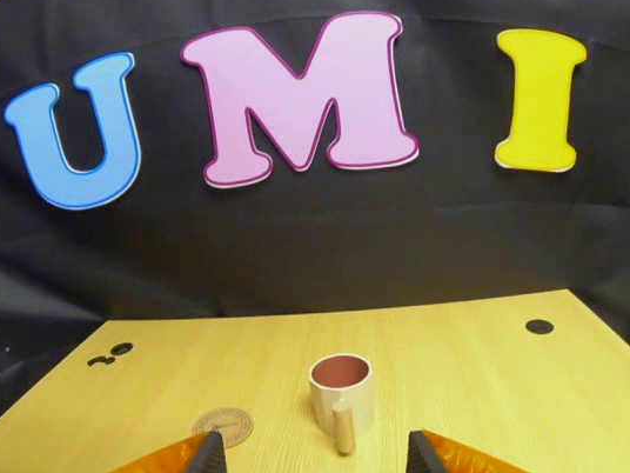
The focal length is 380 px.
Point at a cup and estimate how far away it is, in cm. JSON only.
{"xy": [340, 373], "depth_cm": 47.4}
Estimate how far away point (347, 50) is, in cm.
50.2
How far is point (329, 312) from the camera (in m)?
0.785
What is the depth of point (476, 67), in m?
0.500
